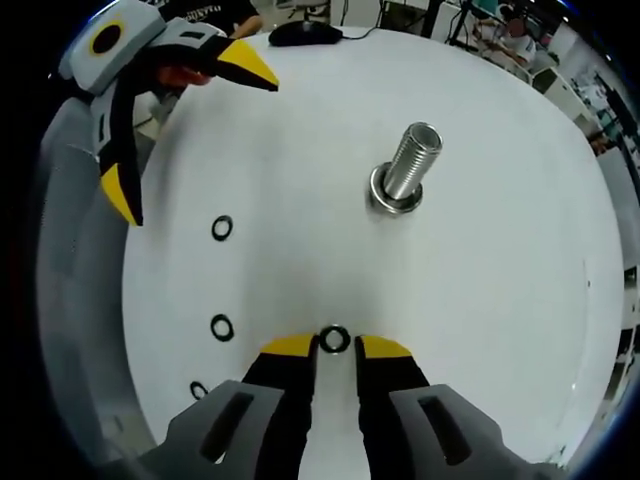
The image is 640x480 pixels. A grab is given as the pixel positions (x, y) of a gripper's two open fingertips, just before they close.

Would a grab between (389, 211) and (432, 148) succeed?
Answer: Yes

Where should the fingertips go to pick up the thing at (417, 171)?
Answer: [[368, 161], [440, 182]]

